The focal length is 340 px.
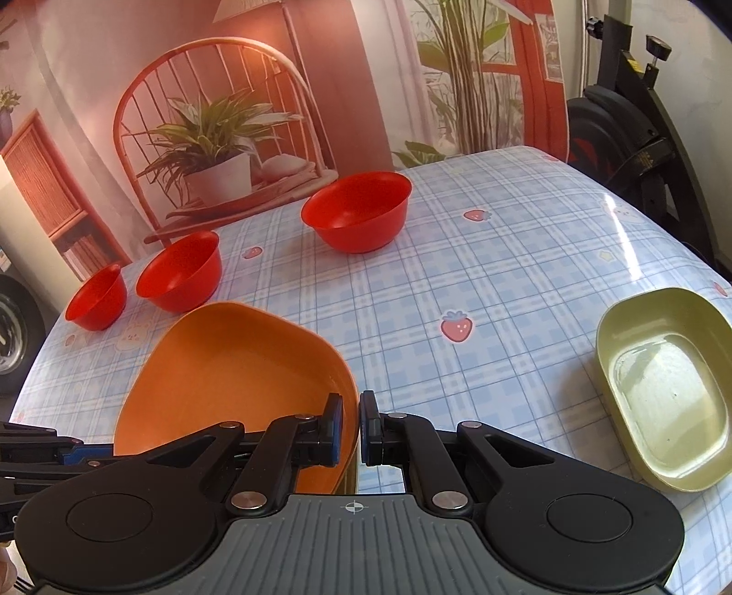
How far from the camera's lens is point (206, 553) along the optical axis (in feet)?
0.136

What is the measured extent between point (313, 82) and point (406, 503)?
0.643 m

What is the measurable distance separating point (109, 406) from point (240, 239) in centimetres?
28.9

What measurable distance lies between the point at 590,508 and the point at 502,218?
1.150 feet

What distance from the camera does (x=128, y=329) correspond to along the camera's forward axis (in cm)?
39.7

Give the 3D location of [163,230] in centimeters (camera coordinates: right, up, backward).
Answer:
(-43.4, 20.5, -69.7)

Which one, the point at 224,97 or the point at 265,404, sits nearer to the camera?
the point at 265,404

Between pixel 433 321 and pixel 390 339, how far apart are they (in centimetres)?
3.8

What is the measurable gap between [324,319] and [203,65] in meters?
0.524

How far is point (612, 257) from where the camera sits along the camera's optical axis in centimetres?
25.8

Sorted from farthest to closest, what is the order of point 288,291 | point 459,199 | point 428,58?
point 428,58 > point 459,199 > point 288,291

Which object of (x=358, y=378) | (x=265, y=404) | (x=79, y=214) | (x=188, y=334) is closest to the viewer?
(x=265, y=404)

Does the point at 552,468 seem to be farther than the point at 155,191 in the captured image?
No

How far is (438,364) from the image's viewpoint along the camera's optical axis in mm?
243

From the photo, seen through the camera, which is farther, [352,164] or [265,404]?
[352,164]

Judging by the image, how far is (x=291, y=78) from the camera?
492 mm

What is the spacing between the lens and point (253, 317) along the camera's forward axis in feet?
0.657

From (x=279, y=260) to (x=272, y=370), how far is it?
223 mm

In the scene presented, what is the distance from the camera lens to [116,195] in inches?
23.74

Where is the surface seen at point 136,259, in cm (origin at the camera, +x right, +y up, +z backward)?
(-53.4, 15.0, -73.4)

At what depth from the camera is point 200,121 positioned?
1.716 feet

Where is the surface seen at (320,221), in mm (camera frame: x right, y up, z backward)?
(-32, 108, -370)

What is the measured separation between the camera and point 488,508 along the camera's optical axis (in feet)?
0.169
